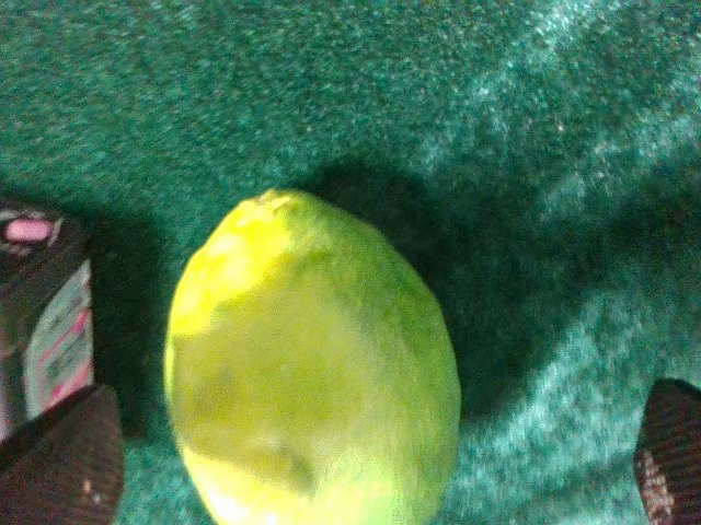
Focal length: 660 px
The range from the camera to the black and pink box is 151 mm.
